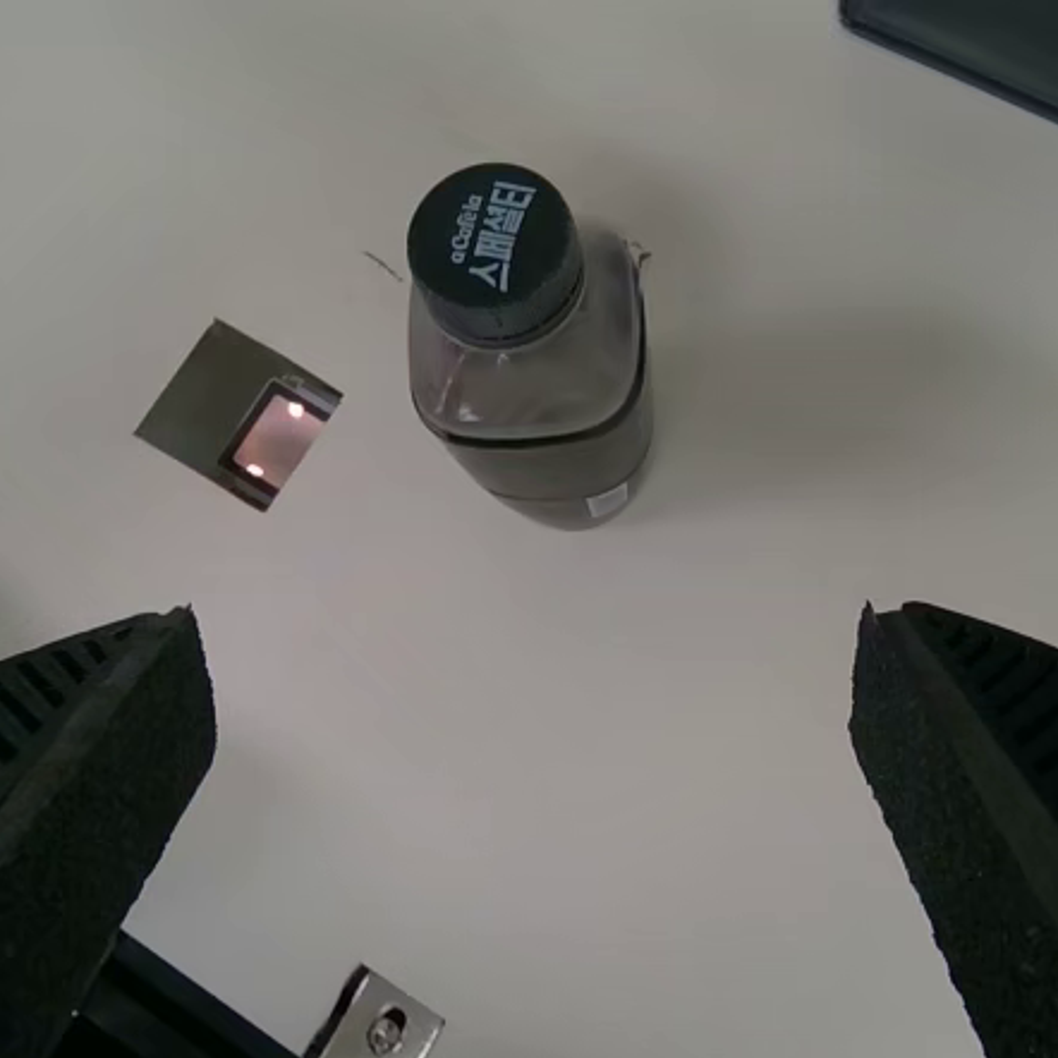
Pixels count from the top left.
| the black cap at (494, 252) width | 3.7cm |
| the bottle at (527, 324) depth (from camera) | 21.9cm |
